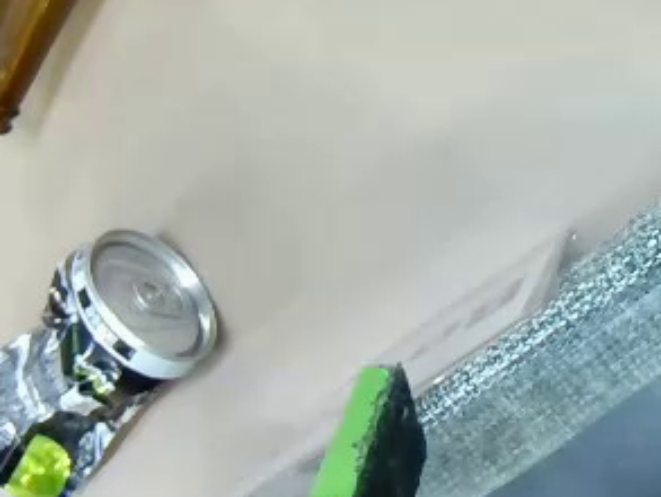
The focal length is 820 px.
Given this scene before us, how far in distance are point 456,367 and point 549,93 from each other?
0.367ft

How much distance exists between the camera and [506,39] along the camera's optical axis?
0.249m

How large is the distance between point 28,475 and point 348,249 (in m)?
0.165

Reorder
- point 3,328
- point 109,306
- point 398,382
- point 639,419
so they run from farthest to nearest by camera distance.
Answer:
point 3,328, point 109,306, point 639,419, point 398,382

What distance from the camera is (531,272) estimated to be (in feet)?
0.757

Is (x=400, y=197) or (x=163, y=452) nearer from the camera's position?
(x=400, y=197)

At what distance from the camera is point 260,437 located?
29.3 cm

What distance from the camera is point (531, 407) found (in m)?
0.235

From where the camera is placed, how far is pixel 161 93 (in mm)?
311

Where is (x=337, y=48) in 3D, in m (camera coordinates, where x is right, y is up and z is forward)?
(0.001, 0.068, 0.276)

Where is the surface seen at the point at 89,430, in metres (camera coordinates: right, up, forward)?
(-0.096, -0.072, 0.308)

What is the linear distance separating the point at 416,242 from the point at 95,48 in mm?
163

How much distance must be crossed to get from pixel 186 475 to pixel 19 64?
17.2 cm

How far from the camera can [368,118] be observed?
271 millimetres

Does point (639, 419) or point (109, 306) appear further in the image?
point (109, 306)

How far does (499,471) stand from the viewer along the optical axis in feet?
0.799

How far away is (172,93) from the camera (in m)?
0.308
